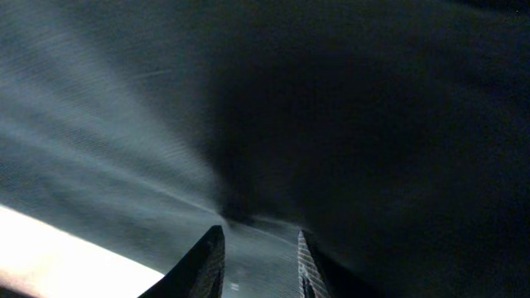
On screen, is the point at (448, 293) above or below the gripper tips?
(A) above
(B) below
B

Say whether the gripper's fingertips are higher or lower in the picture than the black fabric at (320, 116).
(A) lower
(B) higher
A

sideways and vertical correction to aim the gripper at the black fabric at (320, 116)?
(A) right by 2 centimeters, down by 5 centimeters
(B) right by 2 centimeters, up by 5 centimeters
B

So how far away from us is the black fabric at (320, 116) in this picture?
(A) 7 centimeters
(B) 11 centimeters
A

